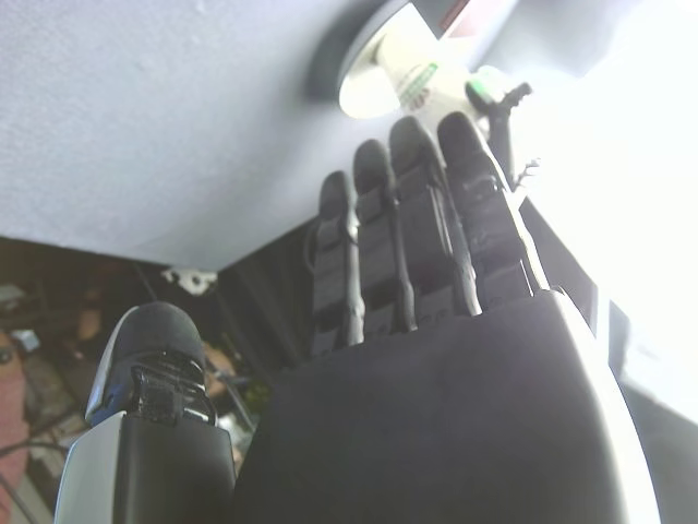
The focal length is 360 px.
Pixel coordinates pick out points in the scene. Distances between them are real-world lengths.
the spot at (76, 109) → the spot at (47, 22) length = 0.07 m
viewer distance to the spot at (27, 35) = 0.17 m
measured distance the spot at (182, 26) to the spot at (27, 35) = 0.08 m
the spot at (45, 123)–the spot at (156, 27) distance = 0.09 m
